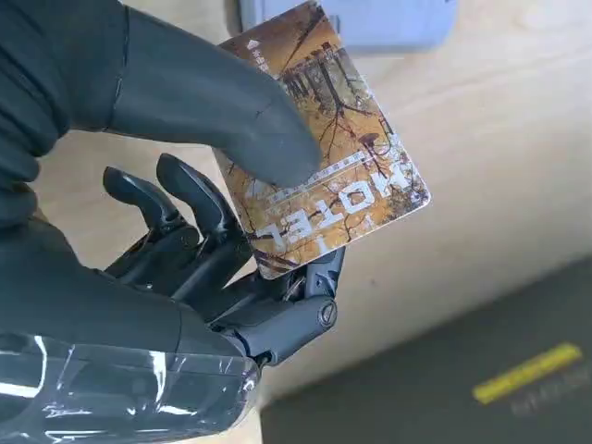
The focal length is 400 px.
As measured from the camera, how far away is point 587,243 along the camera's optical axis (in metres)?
0.375

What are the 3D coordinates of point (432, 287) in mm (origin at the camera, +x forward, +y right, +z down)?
(343, 119, 57)

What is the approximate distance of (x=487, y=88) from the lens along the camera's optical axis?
0.287 m

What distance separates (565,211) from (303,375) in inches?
10.86

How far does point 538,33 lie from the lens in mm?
281

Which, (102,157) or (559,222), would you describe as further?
(559,222)

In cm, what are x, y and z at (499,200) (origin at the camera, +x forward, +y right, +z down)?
(32.8, 17.1, -1.8)

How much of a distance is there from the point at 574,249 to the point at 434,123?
212 mm

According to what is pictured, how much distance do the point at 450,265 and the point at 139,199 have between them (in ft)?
0.881

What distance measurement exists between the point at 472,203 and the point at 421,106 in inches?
3.78

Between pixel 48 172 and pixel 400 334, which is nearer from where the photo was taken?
pixel 48 172

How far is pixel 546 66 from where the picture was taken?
11.52 inches

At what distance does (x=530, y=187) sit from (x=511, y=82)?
93 millimetres

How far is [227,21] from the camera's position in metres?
0.234

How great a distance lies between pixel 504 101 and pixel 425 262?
13.9cm

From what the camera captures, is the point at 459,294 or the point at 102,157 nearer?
the point at 102,157

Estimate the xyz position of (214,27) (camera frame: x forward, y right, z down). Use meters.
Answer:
(0.234, -0.047, -0.113)

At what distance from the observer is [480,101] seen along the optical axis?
0.290m

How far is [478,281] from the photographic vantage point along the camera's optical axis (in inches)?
13.95

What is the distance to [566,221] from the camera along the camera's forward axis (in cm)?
35.6

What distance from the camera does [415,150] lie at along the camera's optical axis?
292 mm
